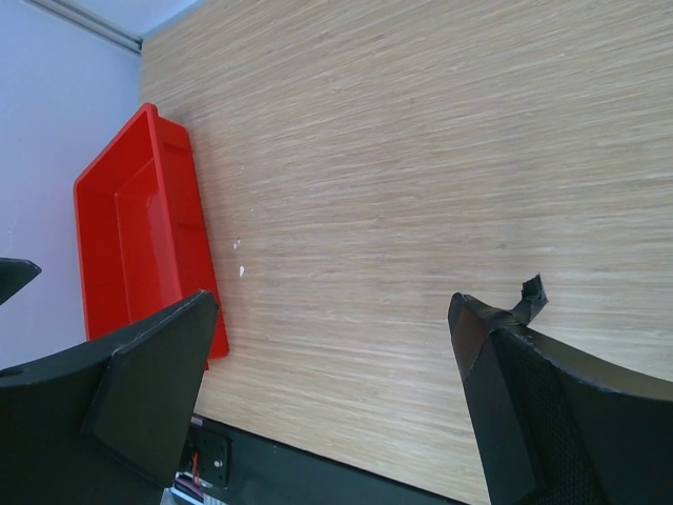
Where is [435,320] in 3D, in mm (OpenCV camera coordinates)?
(100, 70, 422)

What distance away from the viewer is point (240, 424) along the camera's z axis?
57.8 cm

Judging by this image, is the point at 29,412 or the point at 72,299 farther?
the point at 72,299

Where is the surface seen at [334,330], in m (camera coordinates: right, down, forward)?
(-0.004, 0.095, 0.496)

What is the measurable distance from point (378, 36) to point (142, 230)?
1.813 feet

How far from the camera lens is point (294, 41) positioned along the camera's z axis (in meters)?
0.579

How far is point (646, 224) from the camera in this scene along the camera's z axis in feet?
1.068

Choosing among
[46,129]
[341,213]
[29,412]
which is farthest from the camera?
[46,129]

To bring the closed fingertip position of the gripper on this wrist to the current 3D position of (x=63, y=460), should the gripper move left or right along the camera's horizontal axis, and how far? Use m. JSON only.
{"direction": "left", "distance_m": 0.044}

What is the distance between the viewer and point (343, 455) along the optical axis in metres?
0.474

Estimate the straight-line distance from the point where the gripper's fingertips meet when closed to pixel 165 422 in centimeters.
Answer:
6.5

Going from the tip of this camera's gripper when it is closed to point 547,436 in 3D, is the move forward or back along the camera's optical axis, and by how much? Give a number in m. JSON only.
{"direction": "back", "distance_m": 0.068}

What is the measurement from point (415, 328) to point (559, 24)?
0.321m

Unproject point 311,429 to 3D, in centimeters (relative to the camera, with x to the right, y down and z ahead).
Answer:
(-3.2, 21.8, 50.4)

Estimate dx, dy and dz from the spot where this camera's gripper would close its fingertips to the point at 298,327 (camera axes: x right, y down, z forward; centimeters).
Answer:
(-4.9, 7.9, 38.0)

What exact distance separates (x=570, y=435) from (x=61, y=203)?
91.4cm

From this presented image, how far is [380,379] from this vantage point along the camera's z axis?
0.454m

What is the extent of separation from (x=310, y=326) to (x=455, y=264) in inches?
7.93

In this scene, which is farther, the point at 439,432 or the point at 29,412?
the point at 439,432

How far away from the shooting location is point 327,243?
513 millimetres

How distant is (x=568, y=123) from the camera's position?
1.197 ft

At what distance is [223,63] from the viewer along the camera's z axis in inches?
26.52

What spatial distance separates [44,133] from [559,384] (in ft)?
3.054

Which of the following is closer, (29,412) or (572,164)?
(29,412)

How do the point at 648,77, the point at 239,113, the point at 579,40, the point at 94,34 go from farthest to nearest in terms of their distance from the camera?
the point at 94,34 → the point at 239,113 → the point at 579,40 → the point at 648,77

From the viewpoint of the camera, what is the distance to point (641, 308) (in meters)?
0.322

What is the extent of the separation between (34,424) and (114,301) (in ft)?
2.608
